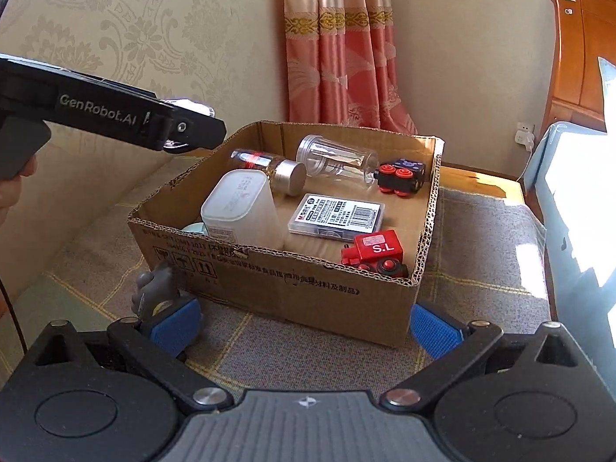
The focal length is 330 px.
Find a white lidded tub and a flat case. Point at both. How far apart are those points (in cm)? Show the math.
White lidded tub: pixel (239, 210), depth ≈ 23.7 cm
Flat case: pixel (336, 217), depth ≈ 32.4 cm
Gap across the image ≈ 7.8 cm
Depth gap = 32.4 - 23.7 = 8.7 cm
Straight-line distance = sqrt(gap across the image^2 + depth gap^2) = sqrt(7.8^2 + 8.7^2) = 11.7 cm
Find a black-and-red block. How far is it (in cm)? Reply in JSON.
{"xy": [399, 177], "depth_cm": 36.3}
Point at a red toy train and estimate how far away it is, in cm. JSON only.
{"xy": [375, 254], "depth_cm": 25.9}
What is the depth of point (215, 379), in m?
0.227
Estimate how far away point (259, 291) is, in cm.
24.8
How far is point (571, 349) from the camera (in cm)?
6.3
